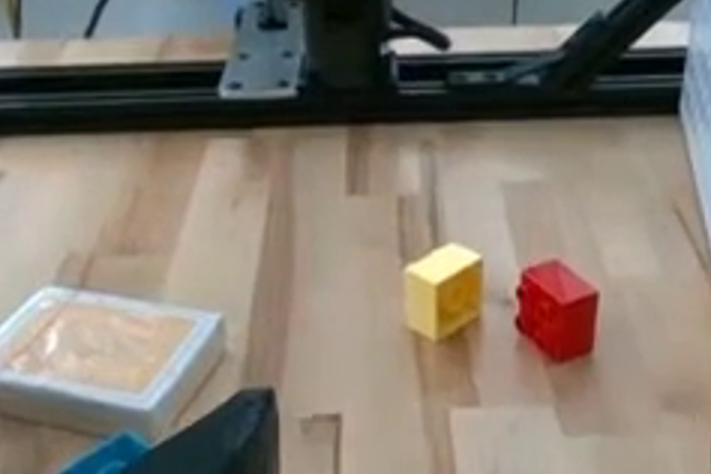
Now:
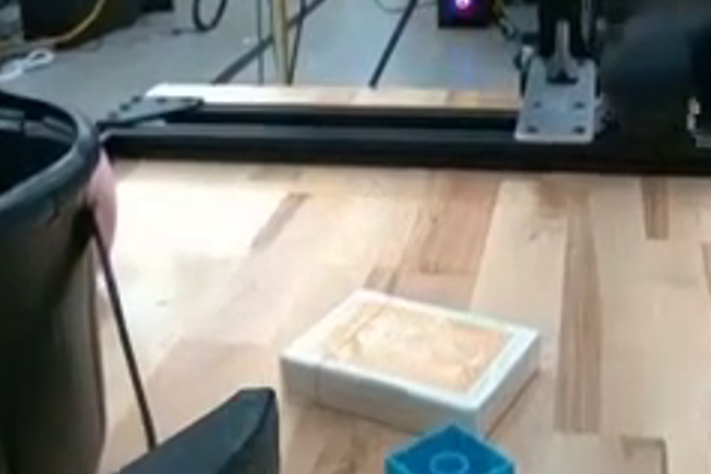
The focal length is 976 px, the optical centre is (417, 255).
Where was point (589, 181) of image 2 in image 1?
[297, 135]
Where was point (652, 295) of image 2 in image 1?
[345, 258]
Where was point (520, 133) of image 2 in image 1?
[225, 90]
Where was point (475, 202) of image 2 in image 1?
[180, 168]
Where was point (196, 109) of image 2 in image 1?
out of view
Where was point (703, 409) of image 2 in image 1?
[380, 377]
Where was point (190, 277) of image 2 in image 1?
out of view
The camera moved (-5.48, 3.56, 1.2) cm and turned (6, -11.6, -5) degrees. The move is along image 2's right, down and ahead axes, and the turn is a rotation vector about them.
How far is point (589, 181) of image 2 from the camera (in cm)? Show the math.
Same point in image 1: (297, 135)
Lens distortion: small
With the camera's turn undone = (297, 135) rotated by (-6, 11.6, 5) degrees = (502, 237)
Disparity in x = 502 - 589 = -87 px
Pixels from centre = 502 - 417 = 85 px
Depth = (focal length * move right - pixels from centre * move ahead) / disparity = (976 * (-5.48) - 85 * 1.2) / (-87) = (-5348.48 - 102) / (-87) = -5450.48 / (-87) = 62.6 cm
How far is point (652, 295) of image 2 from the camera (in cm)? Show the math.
Same point in image 1: (345, 258)
Lens distortion: small
With the camera's turn undone = (345, 258) rotated by (-6, 11.6, 5) degrees = (539, 363)
Disparity in x = 539 - 652 = -113 px
Pixels from centre = 539 - 417 = 122 px
Depth = (focal length * move right - pixels from centre * move ahead) / disparity = (976 * (-5.48) - 122 * 1.2) / (-113) = (-5348.48 - 146.4) / (-113) = -5494.88 / (-113) = 48.6 cm
